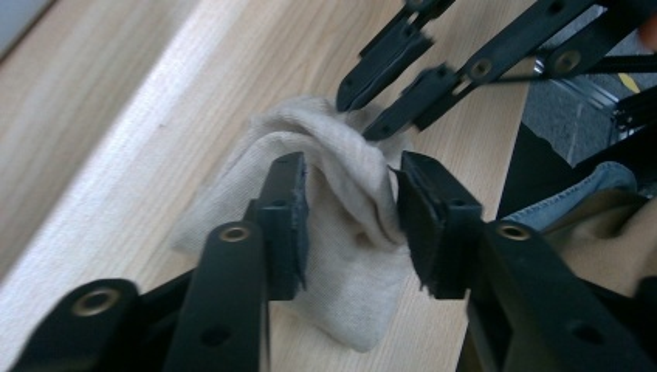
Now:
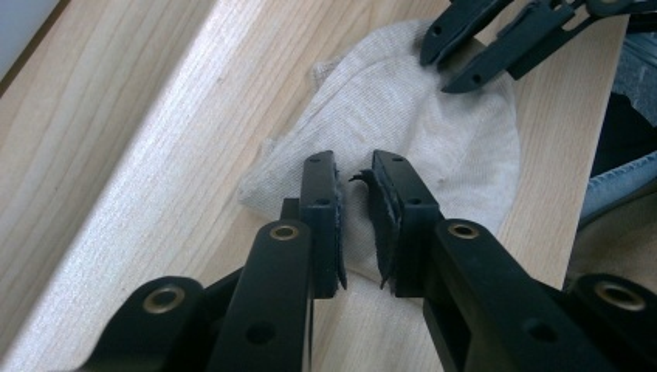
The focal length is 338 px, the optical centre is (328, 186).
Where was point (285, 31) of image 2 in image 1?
[226, 83]
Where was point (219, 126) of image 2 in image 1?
[158, 169]
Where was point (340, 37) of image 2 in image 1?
[277, 90]
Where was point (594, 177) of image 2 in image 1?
[517, 211]
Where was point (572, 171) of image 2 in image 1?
hidden
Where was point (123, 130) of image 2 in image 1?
[63, 172]
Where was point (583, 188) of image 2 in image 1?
hidden
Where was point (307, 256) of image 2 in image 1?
on the gripper
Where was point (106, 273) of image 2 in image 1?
[35, 310]
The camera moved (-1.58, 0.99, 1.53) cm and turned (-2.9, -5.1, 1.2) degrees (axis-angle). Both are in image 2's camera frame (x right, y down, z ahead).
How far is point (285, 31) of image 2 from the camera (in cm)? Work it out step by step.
Match in image 1: (226, 83)
Lens distortion: small
With the camera's turn undone = (226, 83) rotated by (2.9, 5.1, -1.2) degrees = (254, 68)
Shift in y = 68 − 31 = 37 px
Pixels from centre = 68 − 186 = -118 px
Depth = (focal length × move down − pixels from centre × move ahead) ÷ shift = (338 × 0.99 − (-118) × 1.53) ÷ 37 = (334.62 − (-180.54)) ÷ 37 = 515.16 ÷ 37 = 13.9 cm
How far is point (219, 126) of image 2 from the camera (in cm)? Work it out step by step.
Match in image 1: (158, 169)
Lens distortion: small
With the camera's turn undone = (158, 169) rotated by (2.9, 5.1, -1.2) degrees = (193, 156)
Shift in y = 156 − 126 = 30 px
Pixels from centre = 156 − 186 = -30 px
Depth = (focal length × move down − pixels from centre × move ahead) ÷ shift = (338 × 0.99 − (-30) × 1.53) ÷ 30 = (334.62 − (-45.9)) ÷ 30 = 380.52 ÷ 30 = 12.7 cm
